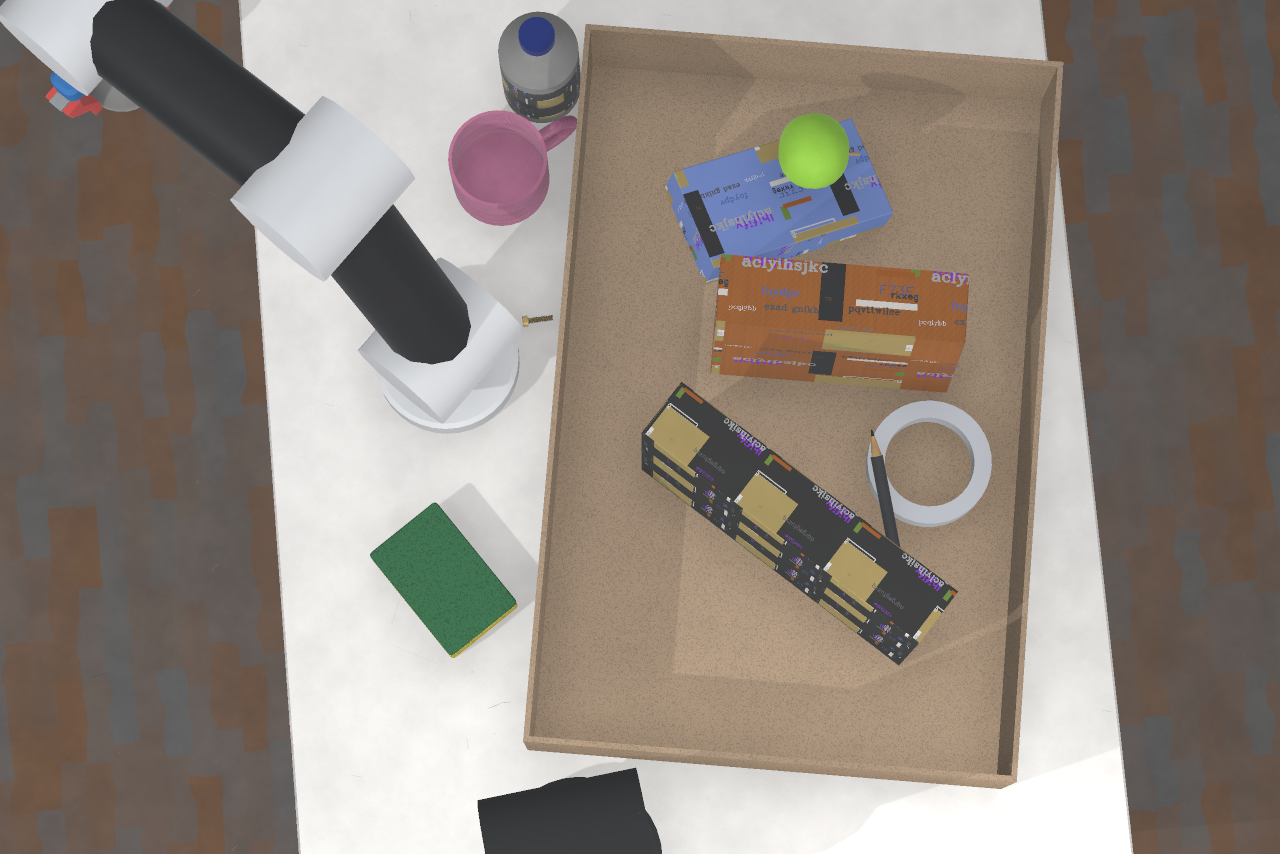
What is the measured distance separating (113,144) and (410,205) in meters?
0.780

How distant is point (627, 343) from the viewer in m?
2.912

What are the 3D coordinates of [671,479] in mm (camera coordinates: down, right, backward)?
(44, 26, -2818)

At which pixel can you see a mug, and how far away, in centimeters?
(503, 165), 293.5 centimeters

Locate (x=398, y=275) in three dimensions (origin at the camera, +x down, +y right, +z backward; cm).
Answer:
(-11.6, -18.6, -260.8)

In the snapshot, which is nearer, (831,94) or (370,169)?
(370,169)

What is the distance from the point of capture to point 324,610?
9.448 feet

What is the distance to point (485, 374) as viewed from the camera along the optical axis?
279.8 cm

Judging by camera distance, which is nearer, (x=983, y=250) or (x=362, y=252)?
(x=362, y=252)

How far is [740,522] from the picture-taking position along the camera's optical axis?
2758 mm

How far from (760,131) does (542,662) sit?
1.631 feet

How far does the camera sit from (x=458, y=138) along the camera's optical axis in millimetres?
2874

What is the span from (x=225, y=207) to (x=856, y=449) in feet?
3.206

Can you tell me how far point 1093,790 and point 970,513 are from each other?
0.255 metres

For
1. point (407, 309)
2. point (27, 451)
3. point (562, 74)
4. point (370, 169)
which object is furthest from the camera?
point (27, 451)

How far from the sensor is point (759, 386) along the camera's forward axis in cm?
290.6

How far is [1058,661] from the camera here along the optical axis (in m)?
2.873

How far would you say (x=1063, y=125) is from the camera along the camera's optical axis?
11.874 feet
